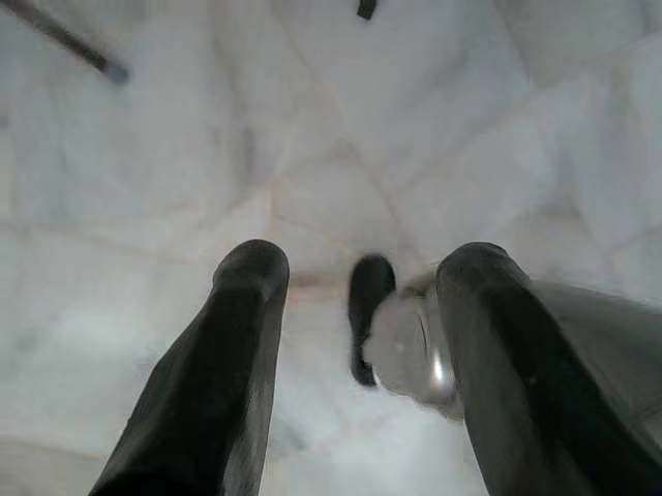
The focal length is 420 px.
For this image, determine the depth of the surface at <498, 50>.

584 millimetres

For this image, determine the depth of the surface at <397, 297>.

313 millimetres

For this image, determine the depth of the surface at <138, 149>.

568 millimetres

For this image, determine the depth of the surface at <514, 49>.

585 millimetres

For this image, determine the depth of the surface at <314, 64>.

579 millimetres

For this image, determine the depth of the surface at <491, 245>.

98 millimetres

